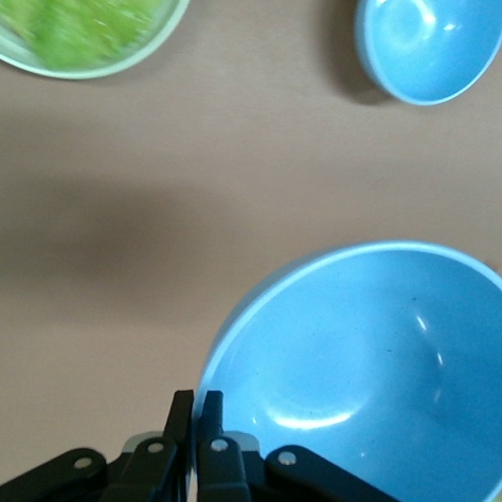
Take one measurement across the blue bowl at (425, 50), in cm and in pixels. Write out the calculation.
True span ~ 12.8 cm
Opposite edges: (358, 52), (496, 52)
Apparent span = 496 - 358 = 138 px
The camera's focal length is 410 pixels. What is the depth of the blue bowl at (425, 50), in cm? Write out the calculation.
Depth = focal length * true span / apparent span = 410 * 12.8 / 138 = 38.0 cm
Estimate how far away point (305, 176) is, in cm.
41.2
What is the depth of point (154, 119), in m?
0.357
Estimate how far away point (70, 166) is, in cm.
35.5
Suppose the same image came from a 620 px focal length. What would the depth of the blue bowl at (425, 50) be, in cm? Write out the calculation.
Depth = focal length * true span / apparent span = 620 * 12.8 / 138 = 57.5 cm
